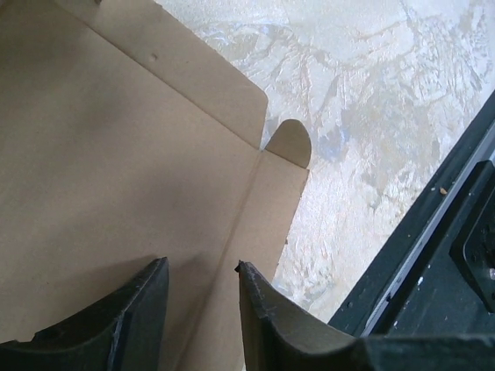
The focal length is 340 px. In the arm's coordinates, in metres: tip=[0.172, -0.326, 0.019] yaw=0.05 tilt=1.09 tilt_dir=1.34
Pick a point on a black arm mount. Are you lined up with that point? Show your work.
Black arm mount: pixel (435, 254)
Where the gripper would land, going straight down: (190, 270)
Gap right in the image ≈ 0.207 m
Gap up in the image ≈ 0.014 m
Image right, in the arm's axes = (cos(yaw), sin(yaw)) = (cos(0.05), sin(0.05)) = (0.999, 0.050)
Image up, in the arm's axes = (-sin(yaw), cos(yaw)) = (-0.050, 0.999)
Move = gap right × image right + gap up × image up = 0.207 × (0.999, 0.050) + 0.014 × (-0.050, 0.999) = (0.206, 0.024) m
New position = tip + move = (0.172, -0.326) + (0.206, 0.024) = (0.378, -0.302) m
Distance to move = √(0.206² + 0.024²) = 0.207 m
Lined up (within 0.02 m)? 0.207 ≥ 0.02, so no
